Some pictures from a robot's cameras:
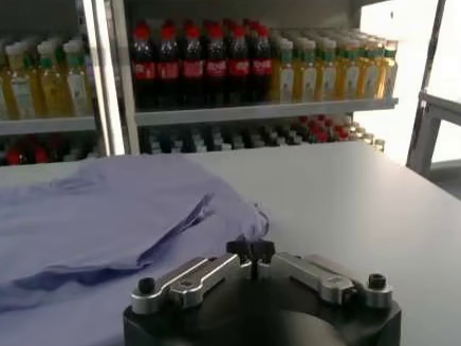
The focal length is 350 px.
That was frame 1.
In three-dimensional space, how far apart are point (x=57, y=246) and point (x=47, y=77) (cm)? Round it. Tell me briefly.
My estimate is 80 centimeters.
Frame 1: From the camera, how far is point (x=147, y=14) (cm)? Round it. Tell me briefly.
Close to 125 centimeters.
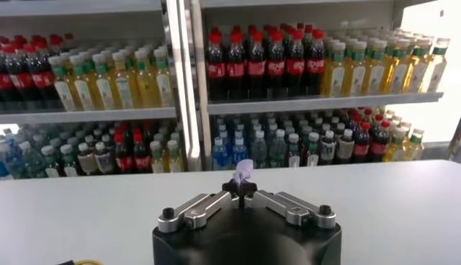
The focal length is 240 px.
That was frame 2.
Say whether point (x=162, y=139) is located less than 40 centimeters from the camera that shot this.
No
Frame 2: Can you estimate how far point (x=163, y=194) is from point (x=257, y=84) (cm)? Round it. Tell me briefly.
Roughly 62 centimeters in a straight line.
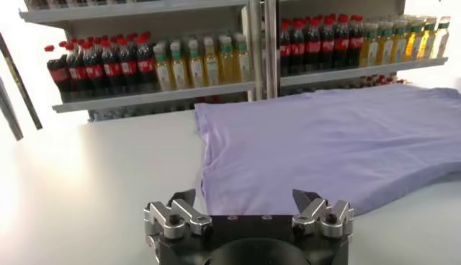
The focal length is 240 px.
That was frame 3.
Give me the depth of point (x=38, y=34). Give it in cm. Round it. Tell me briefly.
Maybe 142 centimeters.
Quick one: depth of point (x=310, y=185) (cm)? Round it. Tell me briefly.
Looks like 28 centimeters.
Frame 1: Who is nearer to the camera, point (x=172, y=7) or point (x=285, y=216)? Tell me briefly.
Point (x=285, y=216) sits closer.
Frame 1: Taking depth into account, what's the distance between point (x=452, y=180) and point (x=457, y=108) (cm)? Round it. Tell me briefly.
164 centimeters or so.
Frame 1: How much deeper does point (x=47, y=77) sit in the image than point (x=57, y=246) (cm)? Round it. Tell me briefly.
Something like 64 centimeters.
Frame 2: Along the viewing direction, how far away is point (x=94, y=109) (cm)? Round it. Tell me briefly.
Maybe 87 centimeters.
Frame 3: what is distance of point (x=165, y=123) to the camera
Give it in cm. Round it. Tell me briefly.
It's 50 centimeters away.
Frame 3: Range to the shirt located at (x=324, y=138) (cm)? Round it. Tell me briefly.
The depth is 39 centimeters.
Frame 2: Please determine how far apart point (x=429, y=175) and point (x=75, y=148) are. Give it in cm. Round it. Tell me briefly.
It comes to 112 centimeters.
